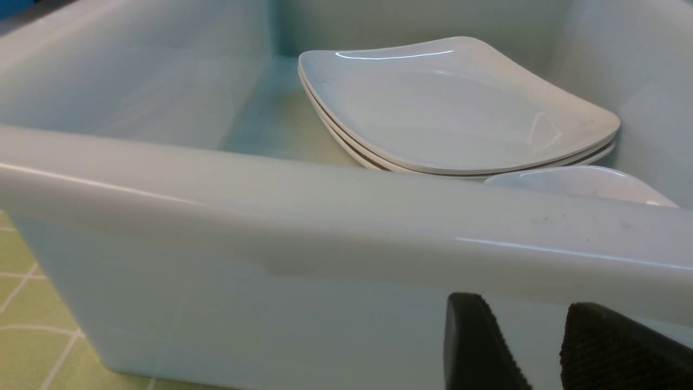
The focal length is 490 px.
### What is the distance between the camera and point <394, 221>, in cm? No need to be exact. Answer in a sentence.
I'd say 10 cm.

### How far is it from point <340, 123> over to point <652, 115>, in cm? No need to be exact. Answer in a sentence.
It's about 22 cm.

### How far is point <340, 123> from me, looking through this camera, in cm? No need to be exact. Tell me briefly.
Looks like 37 cm.

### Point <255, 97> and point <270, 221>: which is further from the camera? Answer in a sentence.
The farther one is point <255, 97>.

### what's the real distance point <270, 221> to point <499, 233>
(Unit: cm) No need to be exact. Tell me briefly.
roughly 5 cm

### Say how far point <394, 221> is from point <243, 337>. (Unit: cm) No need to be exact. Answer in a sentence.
That's roughly 9 cm.

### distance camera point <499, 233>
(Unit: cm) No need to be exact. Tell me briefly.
Close to 10 cm.

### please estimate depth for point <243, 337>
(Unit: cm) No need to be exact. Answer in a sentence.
I'd say 17 cm.

